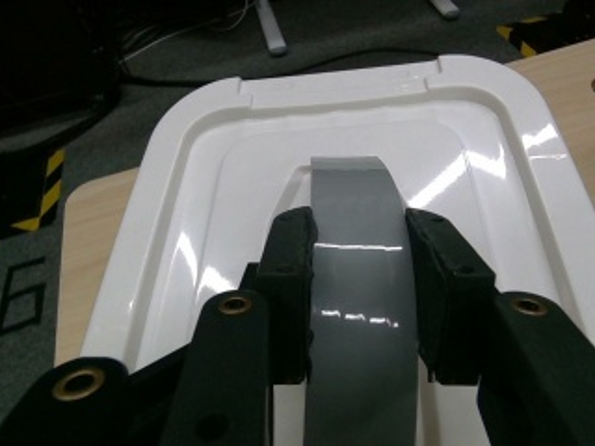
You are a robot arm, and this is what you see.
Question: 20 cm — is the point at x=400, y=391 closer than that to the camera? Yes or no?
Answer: yes

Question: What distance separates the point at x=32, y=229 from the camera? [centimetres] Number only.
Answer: 125.2

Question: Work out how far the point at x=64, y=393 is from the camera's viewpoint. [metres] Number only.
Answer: 0.059

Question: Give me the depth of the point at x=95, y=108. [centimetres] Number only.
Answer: 153.9

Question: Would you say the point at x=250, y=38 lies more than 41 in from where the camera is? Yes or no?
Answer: yes

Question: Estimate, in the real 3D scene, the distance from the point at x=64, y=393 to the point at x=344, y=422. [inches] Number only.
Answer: 2.0

